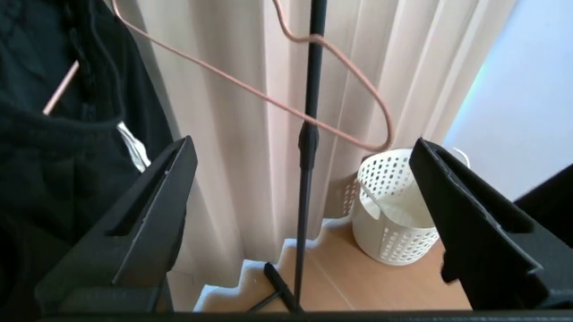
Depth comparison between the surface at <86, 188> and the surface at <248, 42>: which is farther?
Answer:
The surface at <248, 42>.
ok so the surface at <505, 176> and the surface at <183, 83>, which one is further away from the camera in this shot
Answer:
The surface at <505, 176>.
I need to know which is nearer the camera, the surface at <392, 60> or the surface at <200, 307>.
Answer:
The surface at <392, 60>.
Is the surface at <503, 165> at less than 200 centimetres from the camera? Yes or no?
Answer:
Yes.
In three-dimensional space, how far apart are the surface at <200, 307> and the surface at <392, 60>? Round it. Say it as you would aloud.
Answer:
One hundred seven centimetres.
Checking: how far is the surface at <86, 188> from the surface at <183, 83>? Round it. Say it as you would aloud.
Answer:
Thirty-three centimetres.
